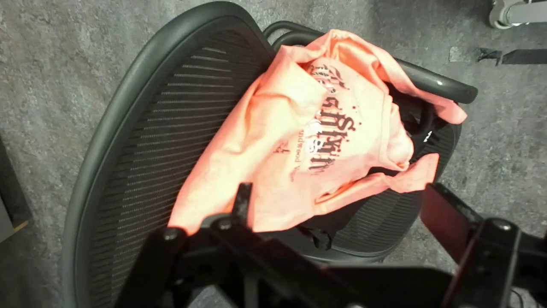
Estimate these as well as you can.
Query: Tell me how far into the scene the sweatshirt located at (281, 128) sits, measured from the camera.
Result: ~15.2 inches
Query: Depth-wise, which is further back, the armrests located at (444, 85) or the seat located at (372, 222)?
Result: the seat
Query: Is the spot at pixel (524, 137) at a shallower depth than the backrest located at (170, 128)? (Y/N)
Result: N
